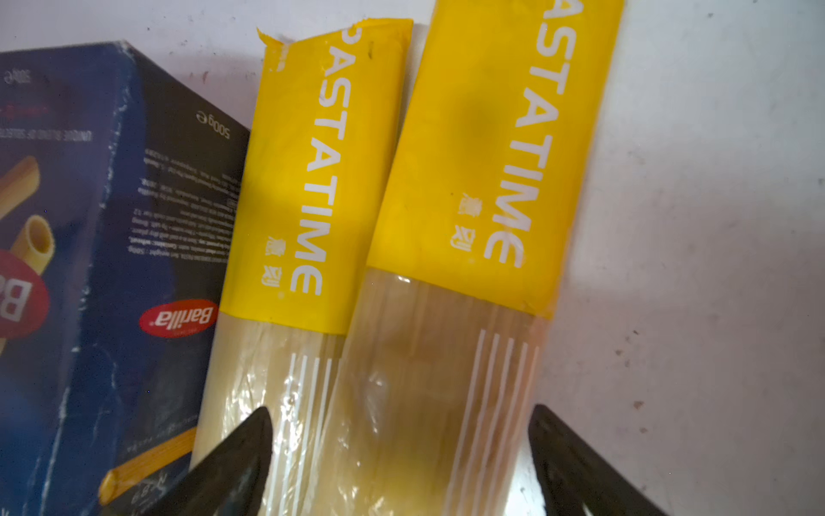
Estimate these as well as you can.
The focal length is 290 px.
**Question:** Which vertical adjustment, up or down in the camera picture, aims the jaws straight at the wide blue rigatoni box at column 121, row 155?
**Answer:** Should be up.

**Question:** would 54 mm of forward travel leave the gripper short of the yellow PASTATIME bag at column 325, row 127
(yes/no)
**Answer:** Yes

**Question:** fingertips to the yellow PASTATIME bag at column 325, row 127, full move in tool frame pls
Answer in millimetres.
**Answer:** Shift 32 mm left, 77 mm up and 88 mm forward.

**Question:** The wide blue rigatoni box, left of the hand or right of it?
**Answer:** Left, that's it.

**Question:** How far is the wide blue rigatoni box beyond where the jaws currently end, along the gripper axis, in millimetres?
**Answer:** Around 52 mm forward.

